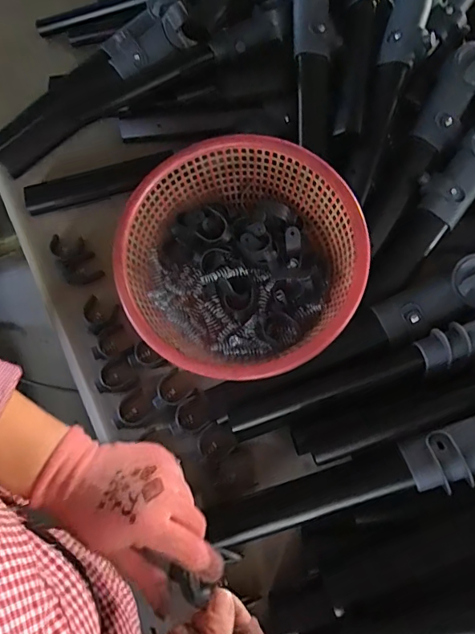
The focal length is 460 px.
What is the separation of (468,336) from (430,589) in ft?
0.843

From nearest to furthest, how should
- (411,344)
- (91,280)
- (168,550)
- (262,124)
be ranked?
(168,550), (411,344), (91,280), (262,124)

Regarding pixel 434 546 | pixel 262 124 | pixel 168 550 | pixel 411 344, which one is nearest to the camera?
pixel 168 550

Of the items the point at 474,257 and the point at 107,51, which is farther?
the point at 107,51

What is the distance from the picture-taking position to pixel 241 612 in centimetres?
35.3

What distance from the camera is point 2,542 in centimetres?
24.3

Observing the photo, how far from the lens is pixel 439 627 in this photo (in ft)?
1.308

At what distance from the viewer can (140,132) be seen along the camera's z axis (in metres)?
0.733

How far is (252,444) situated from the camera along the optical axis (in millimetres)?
573

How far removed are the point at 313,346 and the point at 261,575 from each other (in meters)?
0.252

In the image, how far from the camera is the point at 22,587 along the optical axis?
23.9cm

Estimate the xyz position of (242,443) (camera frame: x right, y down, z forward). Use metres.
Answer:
(0.006, 0.153, 0.566)

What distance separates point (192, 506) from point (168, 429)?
204 millimetres

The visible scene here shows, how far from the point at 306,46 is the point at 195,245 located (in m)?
0.342

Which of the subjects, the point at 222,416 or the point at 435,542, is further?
the point at 222,416

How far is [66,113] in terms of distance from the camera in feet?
2.318

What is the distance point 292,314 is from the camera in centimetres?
60.8

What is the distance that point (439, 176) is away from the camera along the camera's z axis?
2.011ft

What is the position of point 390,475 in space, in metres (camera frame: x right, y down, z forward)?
(0.153, 0.158, 0.467)

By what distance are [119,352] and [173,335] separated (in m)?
0.073

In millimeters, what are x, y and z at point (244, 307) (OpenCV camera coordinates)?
(9, -14, 610)

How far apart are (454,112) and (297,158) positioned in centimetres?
25.2

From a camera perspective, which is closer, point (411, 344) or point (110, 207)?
point (411, 344)
